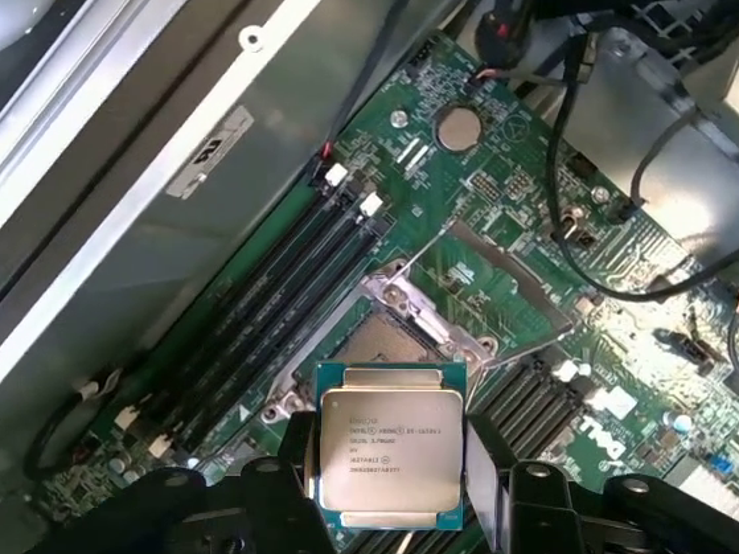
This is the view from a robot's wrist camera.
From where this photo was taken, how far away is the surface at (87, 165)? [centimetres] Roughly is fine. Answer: approximately 9 cm
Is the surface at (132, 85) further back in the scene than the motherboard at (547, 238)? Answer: no
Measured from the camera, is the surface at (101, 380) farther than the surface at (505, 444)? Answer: yes
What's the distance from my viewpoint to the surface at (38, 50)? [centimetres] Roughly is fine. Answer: approximately 26 cm
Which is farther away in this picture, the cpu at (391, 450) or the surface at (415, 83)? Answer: the surface at (415, 83)
